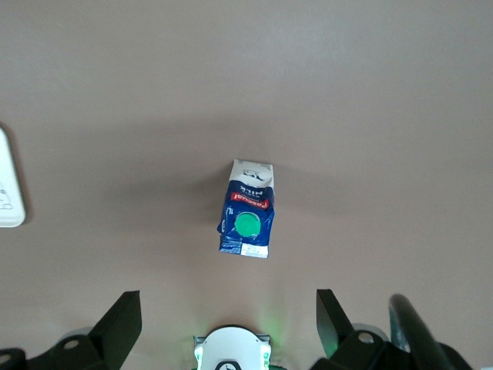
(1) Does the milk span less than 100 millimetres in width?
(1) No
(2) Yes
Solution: (2) Yes
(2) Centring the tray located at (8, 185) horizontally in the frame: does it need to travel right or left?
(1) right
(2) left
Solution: (1) right
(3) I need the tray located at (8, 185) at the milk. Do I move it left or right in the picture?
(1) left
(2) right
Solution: (2) right
